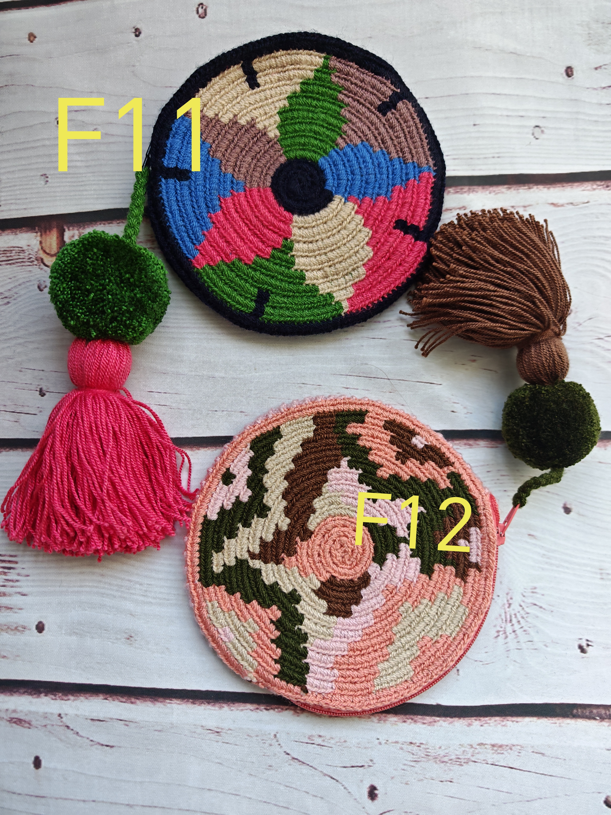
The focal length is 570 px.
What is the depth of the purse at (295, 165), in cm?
23.9
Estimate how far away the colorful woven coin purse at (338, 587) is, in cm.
22.8
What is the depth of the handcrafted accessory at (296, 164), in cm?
23.9
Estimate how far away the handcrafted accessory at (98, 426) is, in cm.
24.5
